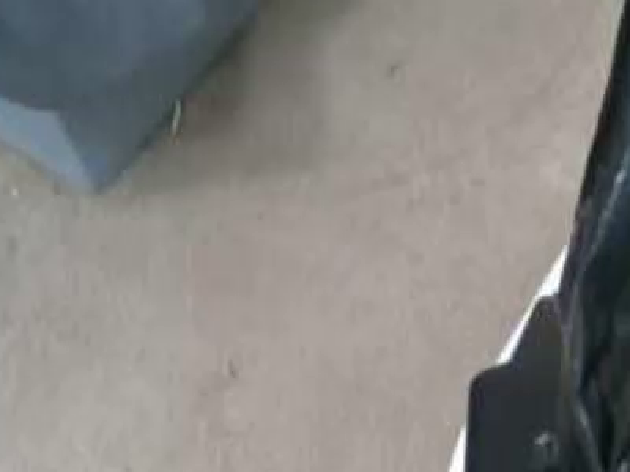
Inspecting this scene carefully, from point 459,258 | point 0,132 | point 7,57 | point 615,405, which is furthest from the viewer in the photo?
point 0,132

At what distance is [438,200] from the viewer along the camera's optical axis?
59.1cm

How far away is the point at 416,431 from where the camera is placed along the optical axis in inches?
19.74

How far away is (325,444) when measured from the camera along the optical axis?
1.673ft

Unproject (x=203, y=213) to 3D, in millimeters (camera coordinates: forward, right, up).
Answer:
(623, -80, 11)

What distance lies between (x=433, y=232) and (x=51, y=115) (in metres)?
0.274

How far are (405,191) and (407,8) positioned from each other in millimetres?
159

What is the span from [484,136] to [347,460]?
234 mm

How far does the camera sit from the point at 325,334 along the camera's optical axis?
1.807ft

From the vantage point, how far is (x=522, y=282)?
0.543 meters

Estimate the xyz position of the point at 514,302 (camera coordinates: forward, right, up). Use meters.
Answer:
(0.535, 0.141, -0.034)

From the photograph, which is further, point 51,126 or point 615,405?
point 51,126

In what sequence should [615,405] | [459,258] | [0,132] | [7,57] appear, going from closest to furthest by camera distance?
[615,405], [7,57], [459,258], [0,132]

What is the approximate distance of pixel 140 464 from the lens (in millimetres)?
526

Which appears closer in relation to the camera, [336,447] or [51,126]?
[336,447]

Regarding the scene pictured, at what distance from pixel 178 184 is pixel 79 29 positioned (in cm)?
16.5

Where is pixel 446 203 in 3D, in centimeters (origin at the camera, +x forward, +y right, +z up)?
(58.8, 10.0, 1.9)

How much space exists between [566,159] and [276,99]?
24.0 centimetres

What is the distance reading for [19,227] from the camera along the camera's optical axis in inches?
25.37

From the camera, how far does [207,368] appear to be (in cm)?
55.3

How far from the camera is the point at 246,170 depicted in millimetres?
638

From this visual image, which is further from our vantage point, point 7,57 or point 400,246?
point 400,246

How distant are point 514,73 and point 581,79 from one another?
2.22 inches
